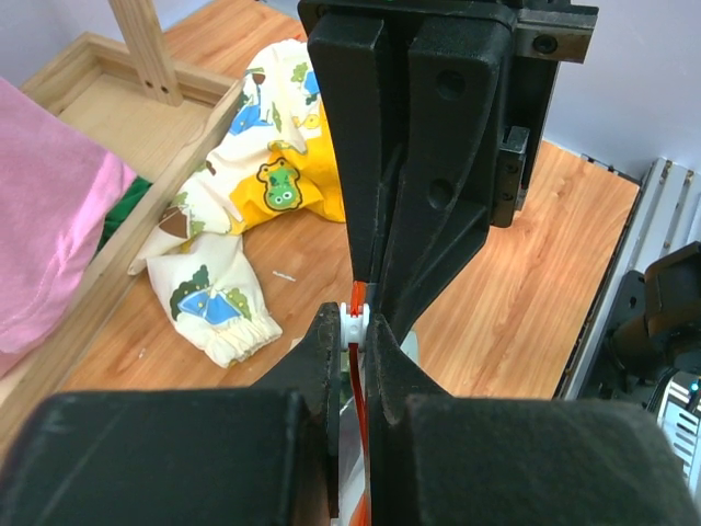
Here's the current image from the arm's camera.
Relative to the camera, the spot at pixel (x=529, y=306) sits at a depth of 0.464m.
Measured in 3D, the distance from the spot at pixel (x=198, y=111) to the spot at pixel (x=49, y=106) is 0.177m.
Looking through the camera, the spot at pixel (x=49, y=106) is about 0.527m away.
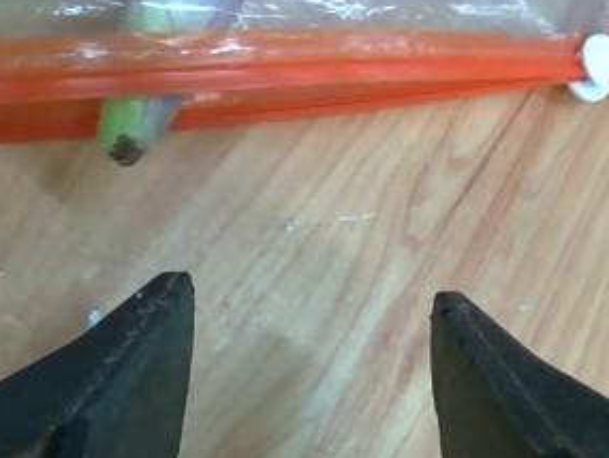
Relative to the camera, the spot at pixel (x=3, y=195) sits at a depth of 0.170m.
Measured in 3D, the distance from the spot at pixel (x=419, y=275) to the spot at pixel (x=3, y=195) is 0.095m.
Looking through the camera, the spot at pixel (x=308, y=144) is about 0.196m away.
